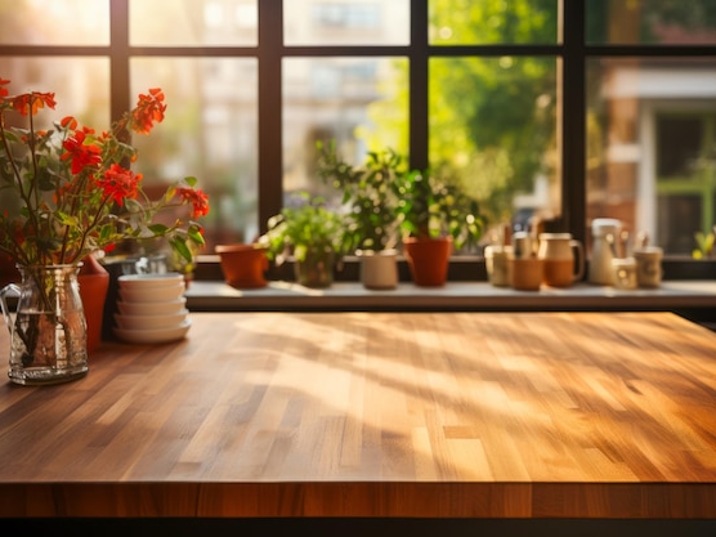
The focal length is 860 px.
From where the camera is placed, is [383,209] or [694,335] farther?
[383,209]

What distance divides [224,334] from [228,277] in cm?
141

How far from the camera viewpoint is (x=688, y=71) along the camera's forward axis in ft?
41.3

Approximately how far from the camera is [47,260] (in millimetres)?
1535

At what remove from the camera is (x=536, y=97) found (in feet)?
39.4

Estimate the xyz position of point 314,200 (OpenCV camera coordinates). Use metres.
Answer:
(-0.18, -0.28, 3.56)

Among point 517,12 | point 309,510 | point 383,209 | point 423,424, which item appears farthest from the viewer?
point 517,12

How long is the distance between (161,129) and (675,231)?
7384 mm

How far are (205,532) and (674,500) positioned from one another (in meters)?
0.72

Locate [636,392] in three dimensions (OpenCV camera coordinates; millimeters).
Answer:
(467, 207, 1425)

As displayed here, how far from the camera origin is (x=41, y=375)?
4.97 feet

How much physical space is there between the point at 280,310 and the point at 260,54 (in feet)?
4.03

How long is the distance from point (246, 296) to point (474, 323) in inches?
47.2

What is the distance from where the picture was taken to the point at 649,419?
1.25m

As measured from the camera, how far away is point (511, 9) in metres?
10.8

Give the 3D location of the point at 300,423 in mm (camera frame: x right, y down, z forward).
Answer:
(-83, 223, 1239)

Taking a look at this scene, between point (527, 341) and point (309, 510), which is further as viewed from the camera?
point (527, 341)

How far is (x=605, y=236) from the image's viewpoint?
349cm

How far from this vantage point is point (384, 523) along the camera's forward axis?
1314mm

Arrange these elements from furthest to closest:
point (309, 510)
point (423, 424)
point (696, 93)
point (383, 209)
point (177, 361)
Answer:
point (696, 93) → point (383, 209) → point (177, 361) → point (423, 424) → point (309, 510)

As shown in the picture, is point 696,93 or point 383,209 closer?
point 383,209

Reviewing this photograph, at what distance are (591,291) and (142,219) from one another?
6.86 feet

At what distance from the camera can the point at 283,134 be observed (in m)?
3.80
